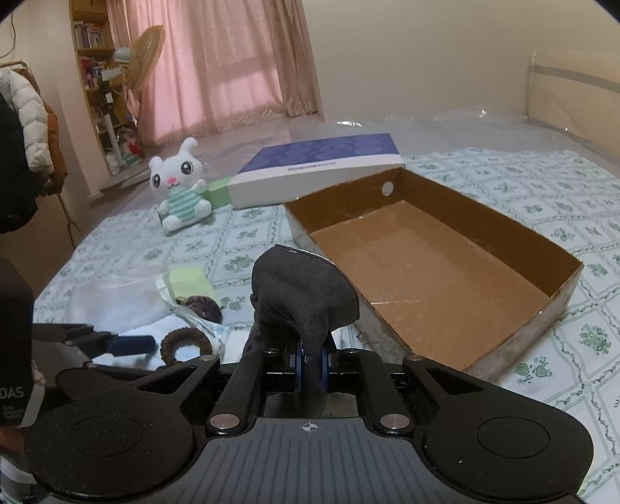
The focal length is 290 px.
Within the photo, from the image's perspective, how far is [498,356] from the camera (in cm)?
17.3

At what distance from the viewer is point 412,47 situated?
102.4 cm

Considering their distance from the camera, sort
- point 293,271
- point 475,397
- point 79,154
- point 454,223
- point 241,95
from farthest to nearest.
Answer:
1. point 241,95
2. point 79,154
3. point 454,223
4. point 293,271
5. point 475,397

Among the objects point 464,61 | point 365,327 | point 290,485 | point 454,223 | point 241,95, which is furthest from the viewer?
point 241,95

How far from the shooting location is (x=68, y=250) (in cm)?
125.8

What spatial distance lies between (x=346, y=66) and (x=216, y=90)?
1.107 m

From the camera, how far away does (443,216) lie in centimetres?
39.7

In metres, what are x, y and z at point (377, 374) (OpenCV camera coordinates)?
(0.020, 0.031, 0.079)

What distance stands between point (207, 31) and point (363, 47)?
1.246 meters

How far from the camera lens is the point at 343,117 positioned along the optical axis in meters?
1.241

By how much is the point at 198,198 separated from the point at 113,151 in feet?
5.205

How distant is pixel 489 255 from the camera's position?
1.067 ft

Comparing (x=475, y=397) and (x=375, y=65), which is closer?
(x=475, y=397)

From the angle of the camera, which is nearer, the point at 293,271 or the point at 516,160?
the point at 293,271

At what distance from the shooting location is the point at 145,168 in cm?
144.7

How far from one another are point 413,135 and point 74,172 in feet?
5.970

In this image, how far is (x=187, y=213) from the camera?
55.7cm

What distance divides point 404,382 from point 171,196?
587mm

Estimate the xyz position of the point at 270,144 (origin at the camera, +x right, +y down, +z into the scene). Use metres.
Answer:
(-0.154, -0.484, 1.061)

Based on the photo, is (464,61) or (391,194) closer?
(391,194)

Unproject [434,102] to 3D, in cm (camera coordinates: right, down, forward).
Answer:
(62.5, -82.2, 118.0)

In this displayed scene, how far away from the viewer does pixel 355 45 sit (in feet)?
3.384

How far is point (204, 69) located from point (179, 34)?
15.50 inches
